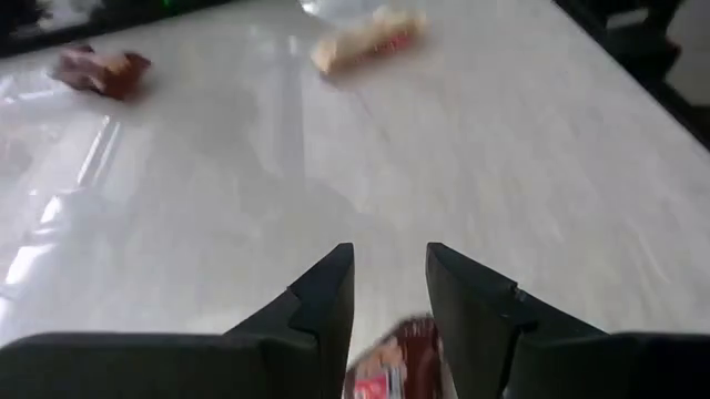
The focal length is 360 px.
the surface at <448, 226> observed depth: 0.191m
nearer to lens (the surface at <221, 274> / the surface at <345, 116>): The surface at <221, 274>
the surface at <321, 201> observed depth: 0.214m
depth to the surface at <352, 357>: 0.162m
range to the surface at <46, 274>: 0.216m
